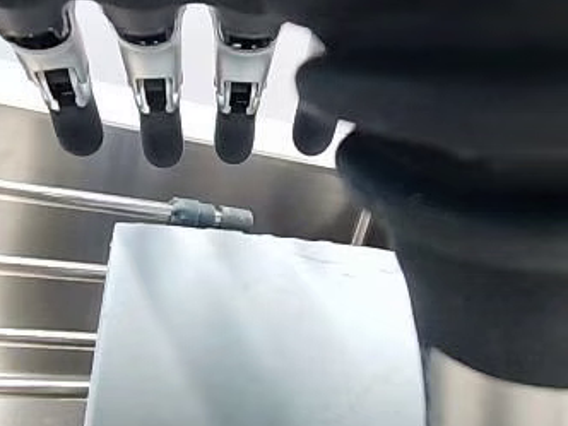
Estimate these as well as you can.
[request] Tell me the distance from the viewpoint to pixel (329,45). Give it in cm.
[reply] Approx. 6.1 centimetres.
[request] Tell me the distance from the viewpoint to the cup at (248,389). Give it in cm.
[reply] Approx. 10.2 centimetres.
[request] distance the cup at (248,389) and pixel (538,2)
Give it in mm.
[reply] Approx. 82 millimetres.
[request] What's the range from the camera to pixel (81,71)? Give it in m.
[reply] Approx. 0.141 metres.
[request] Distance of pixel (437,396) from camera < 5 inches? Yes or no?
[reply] Yes.
